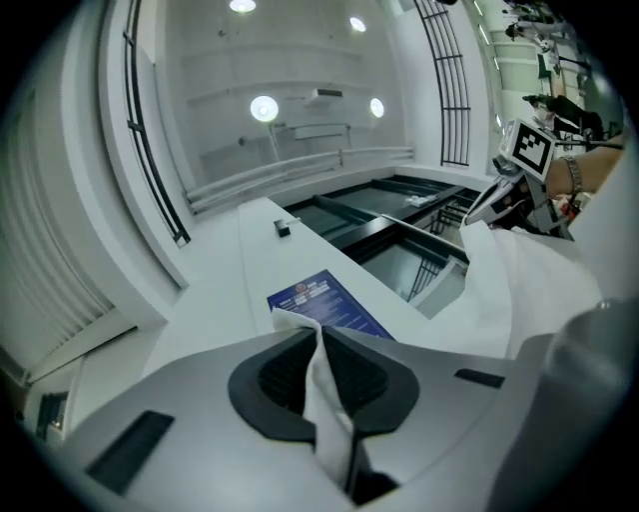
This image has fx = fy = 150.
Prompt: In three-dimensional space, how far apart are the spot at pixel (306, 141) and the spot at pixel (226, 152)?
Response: 6.1 feet.

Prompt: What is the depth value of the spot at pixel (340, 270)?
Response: 2.3 feet.

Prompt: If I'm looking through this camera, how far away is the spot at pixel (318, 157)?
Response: 9.7 feet.

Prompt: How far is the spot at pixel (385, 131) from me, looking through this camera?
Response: 12.3 feet.

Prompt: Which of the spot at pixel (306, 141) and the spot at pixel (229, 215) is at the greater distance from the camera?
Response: The spot at pixel (306, 141).

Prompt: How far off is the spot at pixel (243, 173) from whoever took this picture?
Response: 7.8 feet.

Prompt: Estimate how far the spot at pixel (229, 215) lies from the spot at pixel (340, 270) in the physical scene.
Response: 6.9 feet.

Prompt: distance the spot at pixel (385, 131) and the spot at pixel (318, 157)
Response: 9.4 feet.

